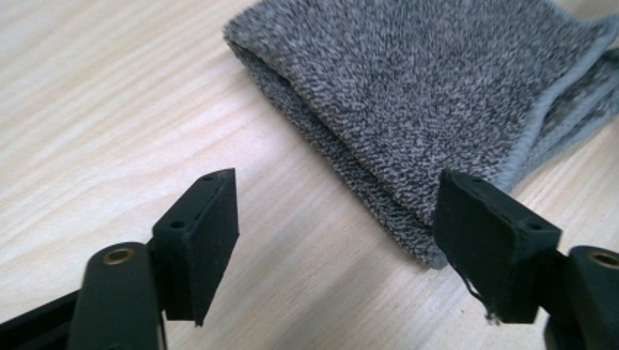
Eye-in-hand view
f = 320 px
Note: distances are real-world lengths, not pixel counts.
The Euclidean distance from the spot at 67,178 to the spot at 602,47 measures nine inches.
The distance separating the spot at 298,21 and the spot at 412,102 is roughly two inches.
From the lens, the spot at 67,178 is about five inches away.
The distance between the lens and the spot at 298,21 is five inches.
